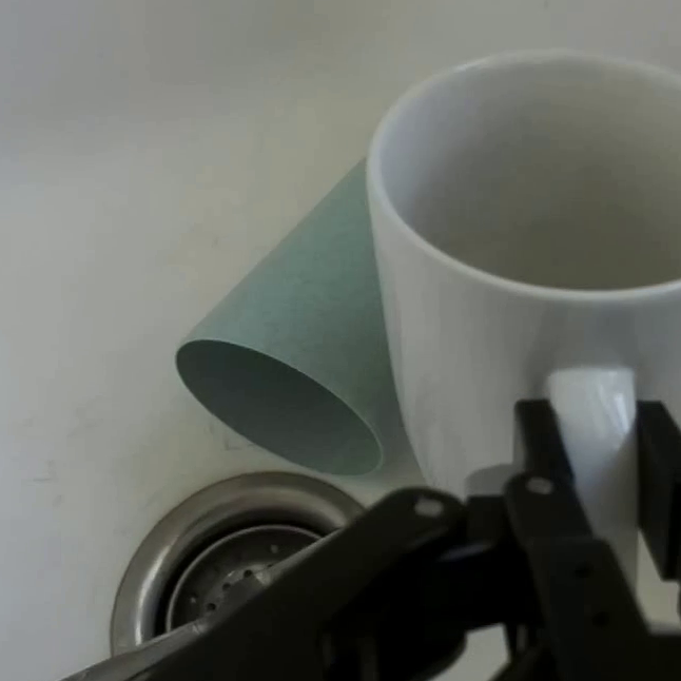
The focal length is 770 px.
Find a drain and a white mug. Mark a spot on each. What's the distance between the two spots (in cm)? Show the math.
Drain: at (264, 513), depth ~ 31.7 cm
White mug: at (578, 178), depth ~ 20.4 cm
Difference in the image plane ~ 15.6 cm
Depth difference = 31.7 - 20.4 = 11.3 cm
Distance = sqrt(difference in the image plane**2 + depth difference**2) = sqrt(15.6**2 + 11.3**2) = 19.3 cm
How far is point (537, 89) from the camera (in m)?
0.189
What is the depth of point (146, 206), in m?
0.382
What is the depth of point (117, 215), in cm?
38.0
